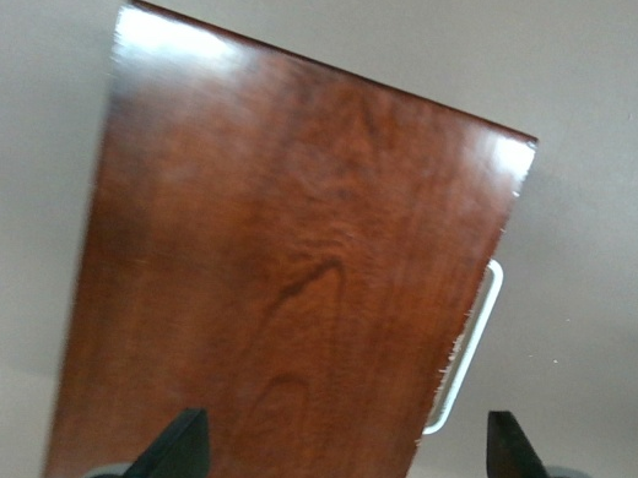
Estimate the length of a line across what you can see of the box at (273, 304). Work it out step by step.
Actual span ≈ 25.4 cm
Edge pixels: (85, 239), (448, 365)
Span in pixels = sqrt((448 - 85)^2 + (365 - 239)^2) = 384 px
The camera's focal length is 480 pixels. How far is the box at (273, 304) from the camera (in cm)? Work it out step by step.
Distance from the camera = focal length * actual span / span in pixels = 480 * 25.4 / 384 = 31.8 cm
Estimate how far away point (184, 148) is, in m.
0.289
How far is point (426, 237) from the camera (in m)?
0.311
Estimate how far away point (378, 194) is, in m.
0.302
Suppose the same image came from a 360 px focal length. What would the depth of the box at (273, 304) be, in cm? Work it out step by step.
Distance from the camera = focal length * actual span / span in pixels = 360 * 25.4 / 384 = 23.8 cm
